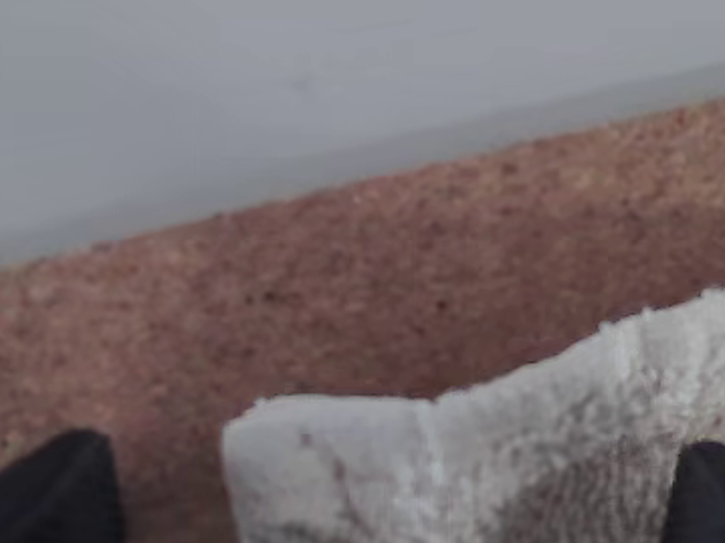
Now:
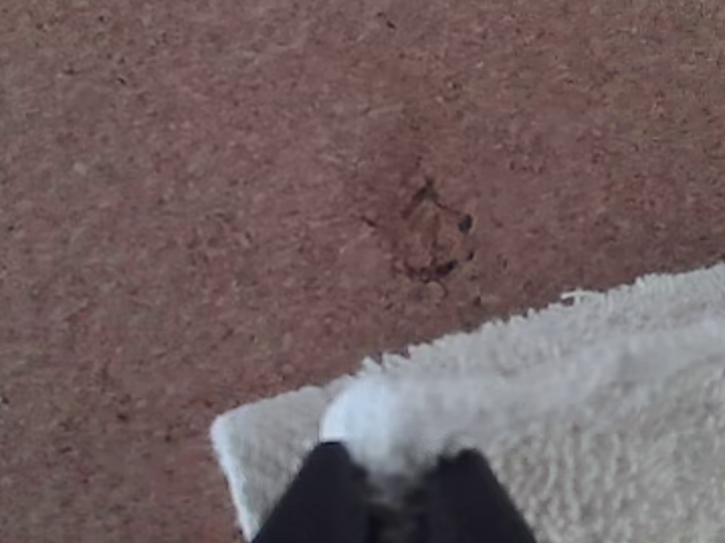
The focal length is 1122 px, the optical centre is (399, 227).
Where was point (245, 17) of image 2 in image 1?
out of view
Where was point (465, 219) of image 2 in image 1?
out of view
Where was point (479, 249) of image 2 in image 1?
out of view
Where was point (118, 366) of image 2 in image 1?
out of view
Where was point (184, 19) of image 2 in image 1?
out of view
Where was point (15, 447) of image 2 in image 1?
out of view
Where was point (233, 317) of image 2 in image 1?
out of view
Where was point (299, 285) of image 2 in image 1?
out of view
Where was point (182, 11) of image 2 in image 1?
out of view
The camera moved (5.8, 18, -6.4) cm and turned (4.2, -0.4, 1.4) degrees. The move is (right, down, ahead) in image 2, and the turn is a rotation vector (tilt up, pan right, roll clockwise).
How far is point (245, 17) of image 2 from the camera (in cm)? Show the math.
Same point in image 1: out of view, so can't triangulate
Depth by eye ~ 15.8 cm
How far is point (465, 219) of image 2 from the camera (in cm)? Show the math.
Same point in image 1: out of view, so can't triangulate
Depth by eye ~ 15.8 cm
